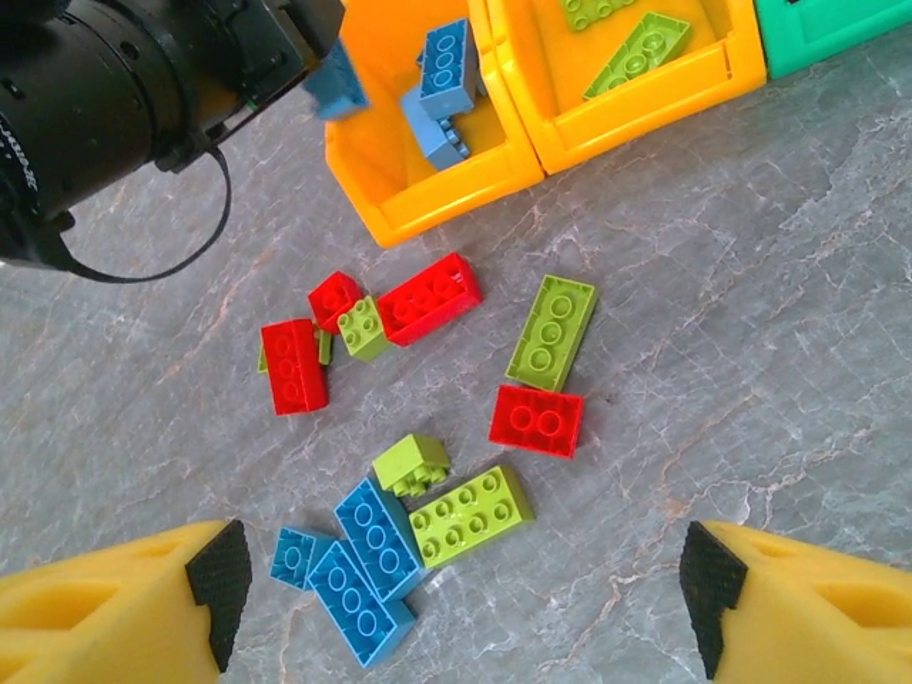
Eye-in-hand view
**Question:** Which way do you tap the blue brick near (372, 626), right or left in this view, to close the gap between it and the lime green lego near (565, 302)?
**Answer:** right

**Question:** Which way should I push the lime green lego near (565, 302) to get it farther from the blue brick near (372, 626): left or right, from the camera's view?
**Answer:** right

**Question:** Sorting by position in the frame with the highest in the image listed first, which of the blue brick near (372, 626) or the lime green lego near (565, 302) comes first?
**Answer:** the lime green lego

